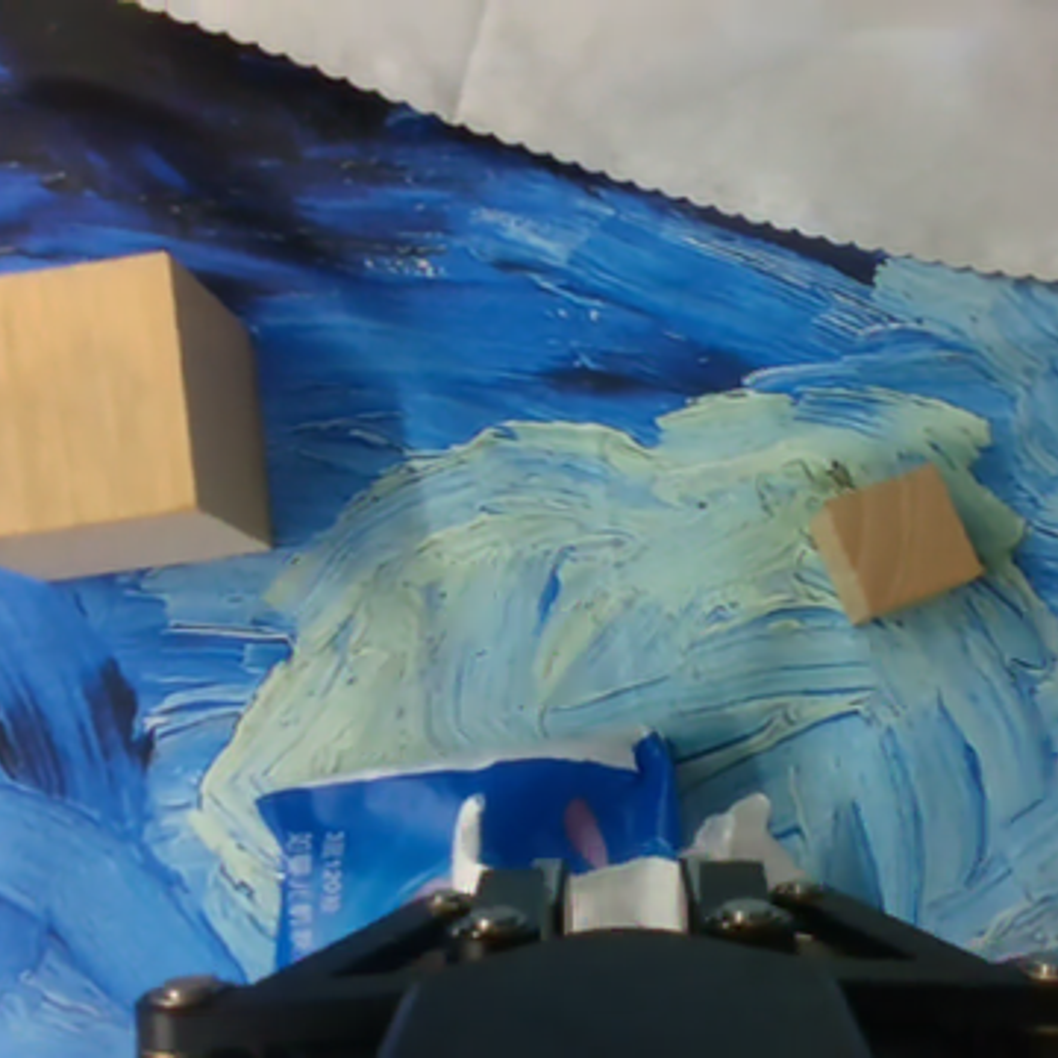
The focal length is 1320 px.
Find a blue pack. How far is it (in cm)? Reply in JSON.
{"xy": [565, 803], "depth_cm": 29.3}
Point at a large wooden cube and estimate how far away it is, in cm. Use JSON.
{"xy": [89, 421], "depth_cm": 29.0}
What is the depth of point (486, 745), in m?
0.33
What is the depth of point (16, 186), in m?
0.36
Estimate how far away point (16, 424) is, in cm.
29.0
